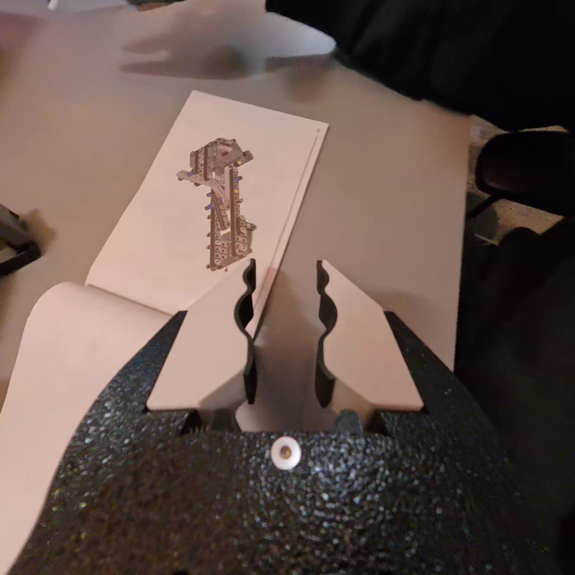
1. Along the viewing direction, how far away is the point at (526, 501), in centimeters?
about 13.7 cm
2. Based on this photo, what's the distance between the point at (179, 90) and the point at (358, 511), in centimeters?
about 30.1 cm
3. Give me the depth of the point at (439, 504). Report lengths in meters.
about 0.043 m
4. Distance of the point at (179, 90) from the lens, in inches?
about 8.6 in
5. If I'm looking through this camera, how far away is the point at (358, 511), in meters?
about 0.042 m
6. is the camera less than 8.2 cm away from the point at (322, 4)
nope
